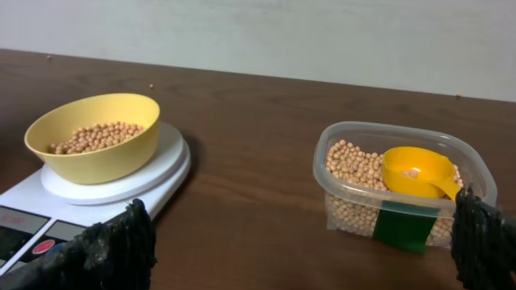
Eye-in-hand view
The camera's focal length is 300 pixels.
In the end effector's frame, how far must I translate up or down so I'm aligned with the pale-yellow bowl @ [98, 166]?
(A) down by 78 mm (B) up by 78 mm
A
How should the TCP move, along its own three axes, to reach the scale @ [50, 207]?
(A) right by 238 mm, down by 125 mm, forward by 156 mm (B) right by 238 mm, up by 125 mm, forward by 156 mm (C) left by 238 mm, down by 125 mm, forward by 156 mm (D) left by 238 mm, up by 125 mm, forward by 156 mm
C
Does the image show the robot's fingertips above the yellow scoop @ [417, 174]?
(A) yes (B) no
B
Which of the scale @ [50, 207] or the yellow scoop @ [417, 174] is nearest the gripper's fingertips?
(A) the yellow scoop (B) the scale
A
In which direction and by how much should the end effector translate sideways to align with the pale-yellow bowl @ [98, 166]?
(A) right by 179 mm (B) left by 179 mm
B
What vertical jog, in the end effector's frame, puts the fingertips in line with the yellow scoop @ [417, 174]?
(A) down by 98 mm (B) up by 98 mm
A
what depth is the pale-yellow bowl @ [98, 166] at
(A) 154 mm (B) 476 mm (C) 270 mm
C
